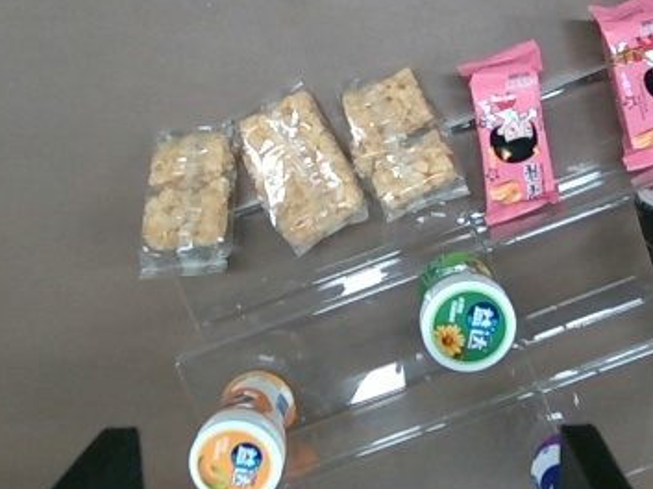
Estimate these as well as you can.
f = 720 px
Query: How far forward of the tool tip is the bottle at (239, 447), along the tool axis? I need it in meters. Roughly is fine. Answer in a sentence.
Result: To be level with the bottle at (239, 447), the gripper must still advance 0.25 meters.
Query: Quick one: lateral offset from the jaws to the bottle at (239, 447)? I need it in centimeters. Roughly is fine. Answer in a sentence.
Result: The lateral shift required before the jaws line up with the bottle at (239, 447) is 9 centimeters left.
